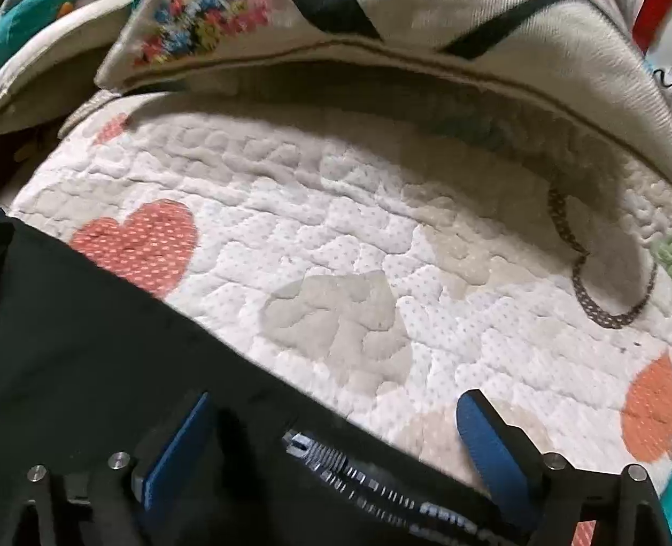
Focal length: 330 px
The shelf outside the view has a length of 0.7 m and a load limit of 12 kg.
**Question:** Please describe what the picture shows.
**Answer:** The picture shows a black fabric item with a zipper lying on a pale quilted cover decorated with heart shapes, with gripper fingers visible at the lower edge.

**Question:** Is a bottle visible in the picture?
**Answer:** No, there is no bottle visible in the picture.

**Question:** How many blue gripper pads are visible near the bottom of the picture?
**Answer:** There are two blue gripper pads visible.

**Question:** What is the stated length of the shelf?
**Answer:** 0.7 m

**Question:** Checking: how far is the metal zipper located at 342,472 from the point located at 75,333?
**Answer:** ~15 centimeters

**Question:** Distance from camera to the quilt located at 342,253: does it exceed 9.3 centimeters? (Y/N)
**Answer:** Y

